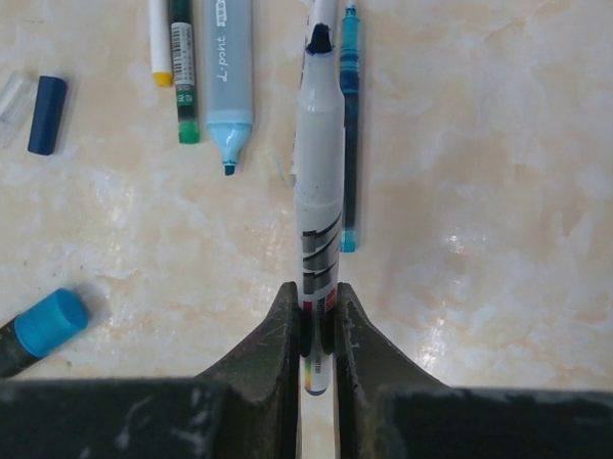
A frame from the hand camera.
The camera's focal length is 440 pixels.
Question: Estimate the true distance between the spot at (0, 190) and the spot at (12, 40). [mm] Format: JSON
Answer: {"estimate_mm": 84}

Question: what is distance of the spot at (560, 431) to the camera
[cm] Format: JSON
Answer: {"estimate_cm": 3.1}

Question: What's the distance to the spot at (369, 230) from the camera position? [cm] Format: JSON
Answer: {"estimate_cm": 21.9}

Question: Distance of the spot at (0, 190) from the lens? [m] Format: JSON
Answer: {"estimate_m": 0.262}

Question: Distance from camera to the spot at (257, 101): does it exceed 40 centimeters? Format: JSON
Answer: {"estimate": false}

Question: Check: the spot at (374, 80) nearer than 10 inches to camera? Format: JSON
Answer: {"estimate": true}

